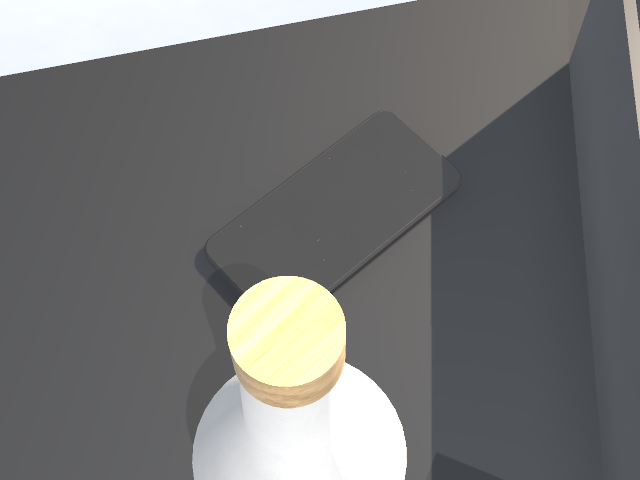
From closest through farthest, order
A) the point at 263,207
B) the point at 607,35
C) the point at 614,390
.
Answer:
the point at 614,390 → the point at 607,35 → the point at 263,207

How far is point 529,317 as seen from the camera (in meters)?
0.575

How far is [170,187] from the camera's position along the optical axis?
61.8cm

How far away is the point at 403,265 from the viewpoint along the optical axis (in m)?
0.591

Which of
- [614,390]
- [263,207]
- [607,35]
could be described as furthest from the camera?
[263,207]

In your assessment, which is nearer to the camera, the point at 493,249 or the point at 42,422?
the point at 42,422

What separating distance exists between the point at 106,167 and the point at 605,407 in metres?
0.332

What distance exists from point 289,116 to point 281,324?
405mm

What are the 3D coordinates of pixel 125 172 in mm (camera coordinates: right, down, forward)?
(-122, -43, 623)

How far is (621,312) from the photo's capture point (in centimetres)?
50.9

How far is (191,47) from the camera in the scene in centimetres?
66.8

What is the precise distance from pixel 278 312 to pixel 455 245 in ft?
1.177

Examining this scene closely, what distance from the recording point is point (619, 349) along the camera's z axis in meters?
0.510

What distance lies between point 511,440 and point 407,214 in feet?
0.481

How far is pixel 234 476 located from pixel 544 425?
0.901ft

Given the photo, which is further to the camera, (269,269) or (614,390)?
(269,269)

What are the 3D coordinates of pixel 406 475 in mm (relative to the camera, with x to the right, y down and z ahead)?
(47, 127, 533)

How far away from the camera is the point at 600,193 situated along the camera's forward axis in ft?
1.843

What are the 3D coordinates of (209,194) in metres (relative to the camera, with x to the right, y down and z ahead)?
(-0.069, -0.028, 0.615)

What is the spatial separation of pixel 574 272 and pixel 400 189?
0.377 ft

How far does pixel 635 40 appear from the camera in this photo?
20.34 inches

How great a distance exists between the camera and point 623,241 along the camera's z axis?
0.510 meters

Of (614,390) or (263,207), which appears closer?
(614,390)
